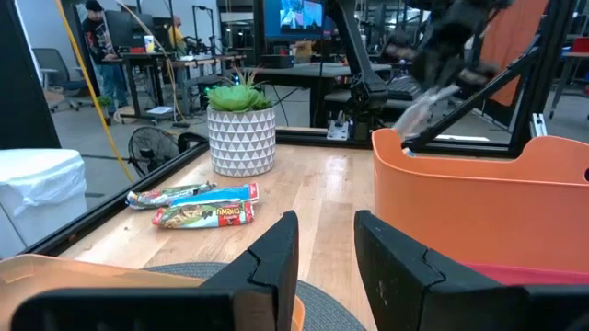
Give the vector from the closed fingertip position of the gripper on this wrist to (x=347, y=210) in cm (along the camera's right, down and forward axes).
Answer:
(6.8, 4.5, 35.4)

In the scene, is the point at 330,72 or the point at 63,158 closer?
the point at 330,72

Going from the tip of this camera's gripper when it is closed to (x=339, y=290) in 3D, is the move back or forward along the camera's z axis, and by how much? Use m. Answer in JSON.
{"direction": "forward", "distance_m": 0.203}

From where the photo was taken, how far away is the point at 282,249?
7.6 centimetres

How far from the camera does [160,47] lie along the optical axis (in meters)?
3.49

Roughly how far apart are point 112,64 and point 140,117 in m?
0.74

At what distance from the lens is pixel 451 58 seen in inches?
18.06

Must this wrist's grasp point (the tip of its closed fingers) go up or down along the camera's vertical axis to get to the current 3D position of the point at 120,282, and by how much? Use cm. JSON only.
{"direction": "down", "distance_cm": 7.6}

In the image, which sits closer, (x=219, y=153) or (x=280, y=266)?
(x=280, y=266)

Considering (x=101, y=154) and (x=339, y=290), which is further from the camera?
(x=101, y=154)

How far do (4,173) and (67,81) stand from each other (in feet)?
12.00

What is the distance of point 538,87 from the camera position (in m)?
0.59

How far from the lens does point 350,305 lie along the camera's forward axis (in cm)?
29.3

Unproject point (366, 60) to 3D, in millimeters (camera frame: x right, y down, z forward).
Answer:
(161, -251, 687)

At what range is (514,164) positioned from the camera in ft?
1.44

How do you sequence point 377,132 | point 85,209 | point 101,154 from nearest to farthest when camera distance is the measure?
point 377,132
point 85,209
point 101,154

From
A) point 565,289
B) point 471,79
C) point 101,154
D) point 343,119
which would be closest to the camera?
point 565,289

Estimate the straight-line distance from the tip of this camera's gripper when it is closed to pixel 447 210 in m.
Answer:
0.23

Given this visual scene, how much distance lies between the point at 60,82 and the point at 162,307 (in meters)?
5.08

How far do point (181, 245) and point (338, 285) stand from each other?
0.669ft

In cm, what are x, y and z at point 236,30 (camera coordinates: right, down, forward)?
(-91.2, -209.9, 451.3)

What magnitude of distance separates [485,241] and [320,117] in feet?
2.92

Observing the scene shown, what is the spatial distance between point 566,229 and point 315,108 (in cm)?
93.8

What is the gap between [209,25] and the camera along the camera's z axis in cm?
442.1

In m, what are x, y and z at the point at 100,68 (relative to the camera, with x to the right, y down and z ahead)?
(-2.354, -1.203, 3.540)

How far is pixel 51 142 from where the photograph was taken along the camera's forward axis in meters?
1.96

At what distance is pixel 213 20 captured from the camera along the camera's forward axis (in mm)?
4392
